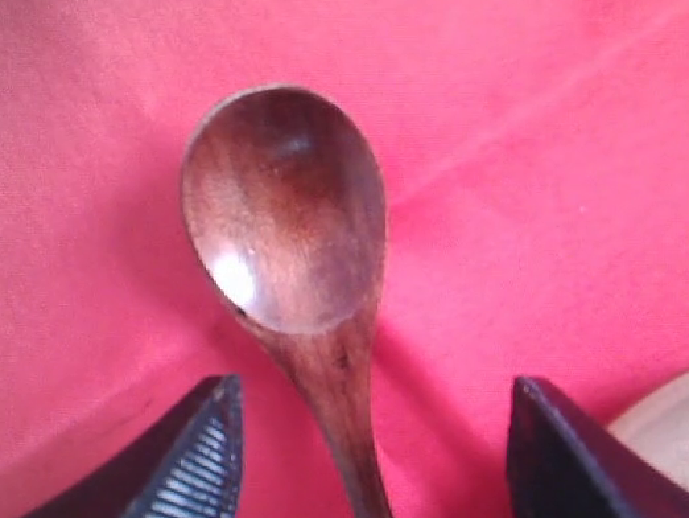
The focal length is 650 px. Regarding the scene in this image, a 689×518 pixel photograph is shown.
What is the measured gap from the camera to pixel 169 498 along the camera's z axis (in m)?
0.083

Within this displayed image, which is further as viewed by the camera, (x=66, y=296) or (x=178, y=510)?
(x=66, y=296)

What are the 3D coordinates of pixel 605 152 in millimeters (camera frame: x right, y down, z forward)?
(57, -23, 141)

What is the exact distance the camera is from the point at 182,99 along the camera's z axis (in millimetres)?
145

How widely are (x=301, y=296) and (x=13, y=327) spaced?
0.067 metres

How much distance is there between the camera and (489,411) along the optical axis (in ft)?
0.481

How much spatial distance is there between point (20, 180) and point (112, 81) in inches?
1.18

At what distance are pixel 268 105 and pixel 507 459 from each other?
79mm

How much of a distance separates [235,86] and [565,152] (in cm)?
7.4

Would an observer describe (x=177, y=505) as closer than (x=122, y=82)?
Yes

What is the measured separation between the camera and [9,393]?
0.495ft

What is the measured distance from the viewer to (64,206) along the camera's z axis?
14.8cm

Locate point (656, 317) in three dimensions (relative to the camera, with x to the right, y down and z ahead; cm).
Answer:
(7.0, 1.3, 14.3)

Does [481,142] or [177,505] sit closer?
[177,505]

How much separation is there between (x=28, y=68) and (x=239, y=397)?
0.089 metres

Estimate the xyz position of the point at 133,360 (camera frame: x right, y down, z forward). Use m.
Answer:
(-0.047, 0.023, 0.149)

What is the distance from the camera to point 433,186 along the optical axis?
14.3cm

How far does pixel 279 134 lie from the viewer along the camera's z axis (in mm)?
128

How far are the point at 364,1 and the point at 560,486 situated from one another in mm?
105

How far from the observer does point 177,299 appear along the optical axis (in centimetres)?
14.7

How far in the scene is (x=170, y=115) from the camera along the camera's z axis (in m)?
0.145
